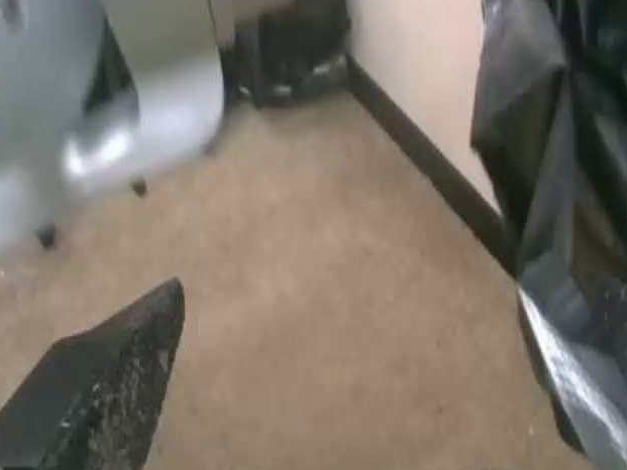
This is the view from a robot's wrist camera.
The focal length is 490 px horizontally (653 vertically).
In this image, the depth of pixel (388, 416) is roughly 24 inches.
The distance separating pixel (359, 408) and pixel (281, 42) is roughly 20 inches.
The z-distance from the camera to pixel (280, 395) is 24 inches.
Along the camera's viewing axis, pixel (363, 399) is 24 inches out.
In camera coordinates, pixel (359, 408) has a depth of 24 inches.
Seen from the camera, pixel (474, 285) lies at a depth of 28 inches.
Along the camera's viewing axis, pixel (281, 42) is 35 inches out.
